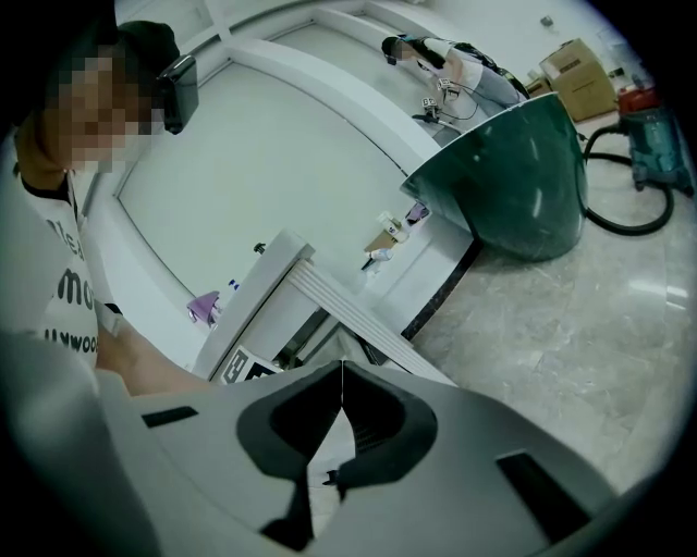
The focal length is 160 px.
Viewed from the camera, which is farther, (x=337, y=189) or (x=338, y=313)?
(x=337, y=189)

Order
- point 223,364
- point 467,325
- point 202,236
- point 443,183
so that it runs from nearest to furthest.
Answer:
point 223,364
point 443,183
point 467,325
point 202,236

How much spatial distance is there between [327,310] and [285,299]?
0.281 feet

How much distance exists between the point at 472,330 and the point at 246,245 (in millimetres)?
1259

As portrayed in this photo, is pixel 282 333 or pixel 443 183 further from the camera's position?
pixel 443 183

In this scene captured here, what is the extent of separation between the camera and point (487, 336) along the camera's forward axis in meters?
0.55

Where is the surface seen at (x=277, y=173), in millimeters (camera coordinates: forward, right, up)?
(816, -397, 629)

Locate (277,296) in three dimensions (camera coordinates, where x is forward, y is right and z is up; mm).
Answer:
(306, -133, -29)

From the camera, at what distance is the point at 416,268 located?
83.8 centimetres

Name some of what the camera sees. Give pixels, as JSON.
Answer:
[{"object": "dark green basin", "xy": [523, 175]}]

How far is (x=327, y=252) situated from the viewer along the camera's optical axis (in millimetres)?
946

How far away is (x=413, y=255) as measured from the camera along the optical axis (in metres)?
0.82

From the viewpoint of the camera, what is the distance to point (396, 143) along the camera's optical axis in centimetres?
76.2

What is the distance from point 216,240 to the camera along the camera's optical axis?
2.710 ft

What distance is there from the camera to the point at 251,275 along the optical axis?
0.847 feet

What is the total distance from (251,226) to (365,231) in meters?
0.67

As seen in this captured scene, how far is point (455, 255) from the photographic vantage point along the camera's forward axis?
0.86m

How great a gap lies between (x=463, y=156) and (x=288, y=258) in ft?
1.43
